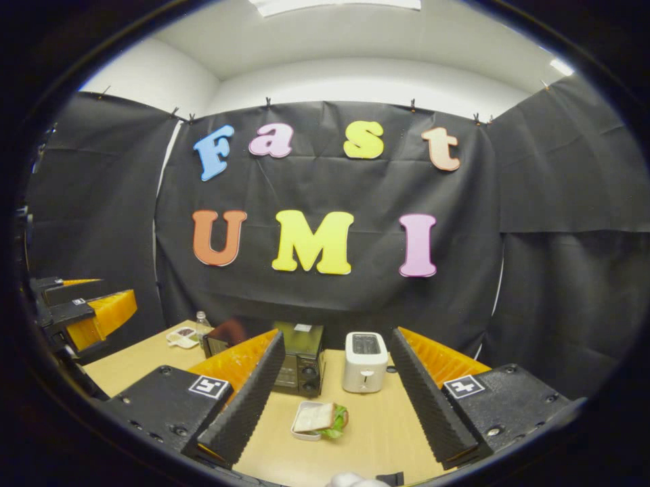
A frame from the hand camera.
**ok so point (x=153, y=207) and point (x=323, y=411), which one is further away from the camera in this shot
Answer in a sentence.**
Point (x=153, y=207), it's more distant.

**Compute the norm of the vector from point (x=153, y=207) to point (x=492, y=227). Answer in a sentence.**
I'd say 1.757 m.

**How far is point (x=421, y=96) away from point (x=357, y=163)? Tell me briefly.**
0.771 m or so.

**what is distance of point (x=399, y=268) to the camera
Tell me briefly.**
About 0.899 m.

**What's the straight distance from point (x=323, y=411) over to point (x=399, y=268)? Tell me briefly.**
Approximately 0.708 m.

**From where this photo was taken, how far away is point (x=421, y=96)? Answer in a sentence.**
Point (x=421, y=96) sits about 0.959 m away.

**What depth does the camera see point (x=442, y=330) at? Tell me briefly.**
About 0.835 m from the camera.

